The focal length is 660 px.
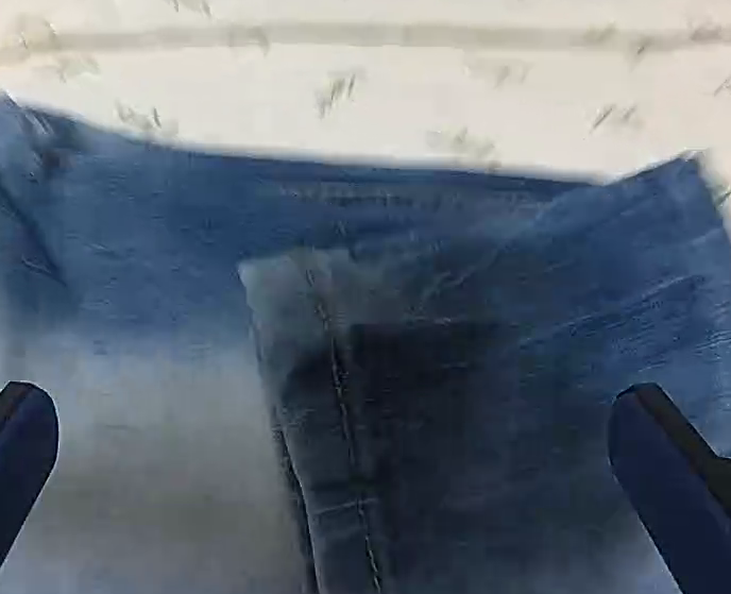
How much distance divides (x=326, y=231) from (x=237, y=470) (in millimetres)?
75

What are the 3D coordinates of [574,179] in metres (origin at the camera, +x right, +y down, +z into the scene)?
(0.077, -0.041, 0.226)

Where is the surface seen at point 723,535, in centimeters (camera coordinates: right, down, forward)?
(4.7, 3.3, 7.3)

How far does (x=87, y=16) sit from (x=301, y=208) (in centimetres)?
14.2

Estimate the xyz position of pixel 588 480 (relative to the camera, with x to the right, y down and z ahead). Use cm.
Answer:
(6.2, 5.2, 16.9)

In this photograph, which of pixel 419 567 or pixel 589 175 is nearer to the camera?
pixel 419 567

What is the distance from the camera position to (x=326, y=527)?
15.8 cm

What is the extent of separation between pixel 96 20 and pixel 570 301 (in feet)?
0.71

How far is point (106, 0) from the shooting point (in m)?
0.24

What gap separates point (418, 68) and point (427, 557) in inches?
7.09

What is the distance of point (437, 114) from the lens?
236 millimetres

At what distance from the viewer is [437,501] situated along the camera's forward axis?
6.43 inches

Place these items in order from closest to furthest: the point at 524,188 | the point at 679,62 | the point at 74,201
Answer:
the point at 74,201
the point at 524,188
the point at 679,62

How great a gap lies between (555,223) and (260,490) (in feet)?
0.35

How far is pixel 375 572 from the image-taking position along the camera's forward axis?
0.15m

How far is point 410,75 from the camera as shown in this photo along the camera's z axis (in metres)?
0.24

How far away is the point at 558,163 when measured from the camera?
23.0cm

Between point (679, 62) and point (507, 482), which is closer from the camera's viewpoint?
point (507, 482)

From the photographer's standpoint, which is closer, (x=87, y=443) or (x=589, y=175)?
(x=87, y=443)

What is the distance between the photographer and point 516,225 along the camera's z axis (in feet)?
0.58

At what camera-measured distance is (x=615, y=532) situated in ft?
0.54

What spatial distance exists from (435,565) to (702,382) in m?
0.09

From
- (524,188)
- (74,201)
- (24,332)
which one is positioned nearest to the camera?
(24,332)
